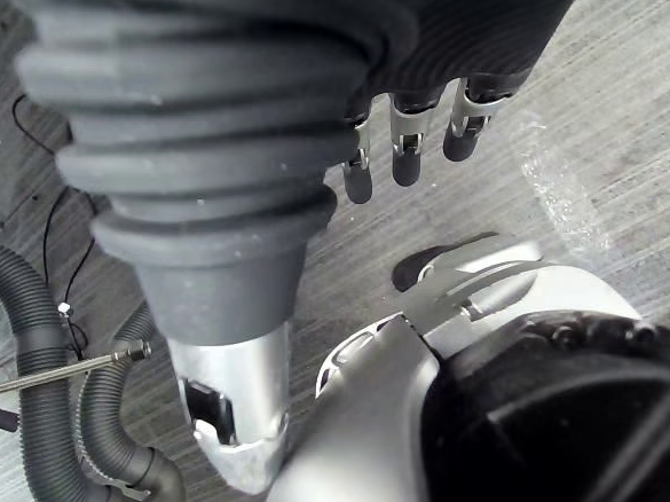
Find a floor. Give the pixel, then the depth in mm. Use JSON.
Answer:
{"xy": [600, 125], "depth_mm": 540}

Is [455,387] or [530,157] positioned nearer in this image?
[455,387]

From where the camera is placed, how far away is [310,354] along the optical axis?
26.14 inches

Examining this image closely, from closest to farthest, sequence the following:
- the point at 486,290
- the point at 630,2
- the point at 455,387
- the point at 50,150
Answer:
1. the point at 455,387
2. the point at 486,290
3. the point at 630,2
4. the point at 50,150

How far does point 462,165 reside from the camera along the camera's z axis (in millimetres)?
577

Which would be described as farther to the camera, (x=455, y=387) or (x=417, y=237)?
(x=417, y=237)

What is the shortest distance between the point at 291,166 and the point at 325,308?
620mm

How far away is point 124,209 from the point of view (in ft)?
0.11

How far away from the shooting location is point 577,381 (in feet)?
0.18

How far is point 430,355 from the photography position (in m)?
0.07

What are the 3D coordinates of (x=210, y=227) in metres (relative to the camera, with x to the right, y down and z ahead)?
(-0.012, -0.002, 0.034)

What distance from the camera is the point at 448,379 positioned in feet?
0.22

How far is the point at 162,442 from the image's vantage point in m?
0.76

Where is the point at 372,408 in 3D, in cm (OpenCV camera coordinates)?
(0.7, 2.9, 6.3)

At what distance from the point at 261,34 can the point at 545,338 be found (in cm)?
6.6

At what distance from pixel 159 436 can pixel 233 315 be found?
0.91 metres

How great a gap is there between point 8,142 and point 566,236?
3.825 ft

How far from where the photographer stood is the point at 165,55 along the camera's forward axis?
0.03 metres
